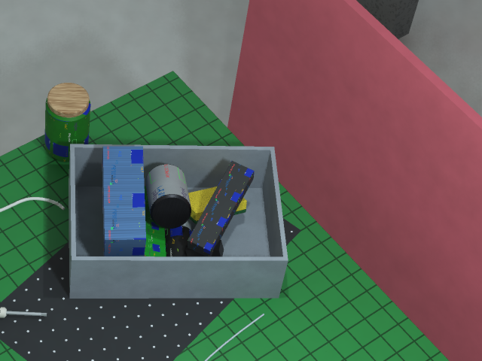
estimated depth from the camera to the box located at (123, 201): 2.55 m
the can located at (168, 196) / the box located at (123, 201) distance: 0.08 m
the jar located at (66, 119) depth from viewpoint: 2.68 m
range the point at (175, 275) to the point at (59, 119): 0.38 m
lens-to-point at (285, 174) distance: 3.18 m
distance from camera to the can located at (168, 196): 2.56 m
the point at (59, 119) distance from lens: 2.68 m
